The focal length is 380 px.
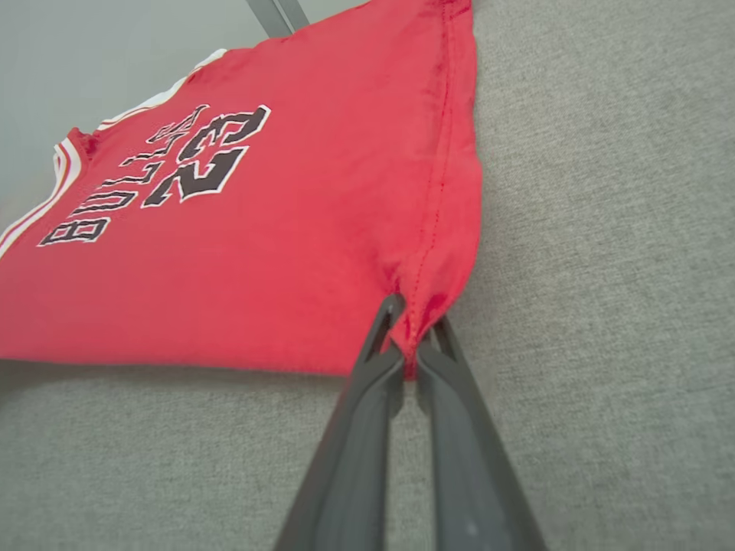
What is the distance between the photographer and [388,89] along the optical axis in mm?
205

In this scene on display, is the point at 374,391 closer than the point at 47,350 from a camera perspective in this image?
Yes

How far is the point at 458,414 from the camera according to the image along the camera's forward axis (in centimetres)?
6.6

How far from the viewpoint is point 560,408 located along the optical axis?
0.360 feet

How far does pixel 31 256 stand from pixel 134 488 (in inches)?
7.72

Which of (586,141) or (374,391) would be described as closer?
(374,391)

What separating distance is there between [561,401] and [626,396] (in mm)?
18

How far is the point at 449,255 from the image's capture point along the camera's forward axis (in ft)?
0.390

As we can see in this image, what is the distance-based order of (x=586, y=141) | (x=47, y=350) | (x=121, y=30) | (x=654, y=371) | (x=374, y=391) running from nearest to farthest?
(x=374, y=391), (x=654, y=371), (x=586, y=141), (x=47, y=350), (x=121, y=30)

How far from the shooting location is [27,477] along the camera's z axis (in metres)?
0.201

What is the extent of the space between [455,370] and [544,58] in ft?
0.593

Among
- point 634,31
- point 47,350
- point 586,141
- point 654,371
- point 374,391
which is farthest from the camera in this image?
point 47,350

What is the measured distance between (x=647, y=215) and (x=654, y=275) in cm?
2.3

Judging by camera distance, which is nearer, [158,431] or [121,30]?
[158,431]

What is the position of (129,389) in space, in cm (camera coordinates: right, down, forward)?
(-11.6, 5.6, 19.1)

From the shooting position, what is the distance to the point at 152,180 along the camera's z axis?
0.880ft

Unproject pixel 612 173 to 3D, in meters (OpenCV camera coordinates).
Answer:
(0.092, -0.038, 0.134)

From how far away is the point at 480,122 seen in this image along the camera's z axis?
17.4 centimetres

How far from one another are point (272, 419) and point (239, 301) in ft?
0.172

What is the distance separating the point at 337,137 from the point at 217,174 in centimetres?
8.1

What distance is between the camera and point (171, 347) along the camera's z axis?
17.2cm

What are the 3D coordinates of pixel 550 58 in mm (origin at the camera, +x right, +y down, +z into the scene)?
(91, -108, 179)

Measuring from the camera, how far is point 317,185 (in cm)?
18.6
